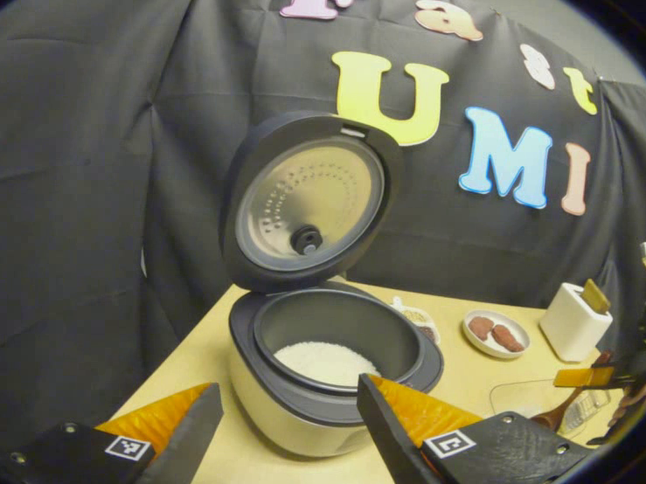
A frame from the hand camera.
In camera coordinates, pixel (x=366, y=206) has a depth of 397 mm.
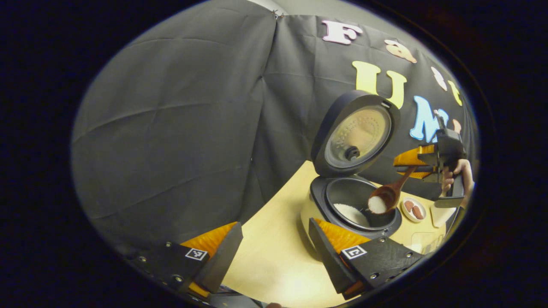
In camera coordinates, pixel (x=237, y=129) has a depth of 687 mm.
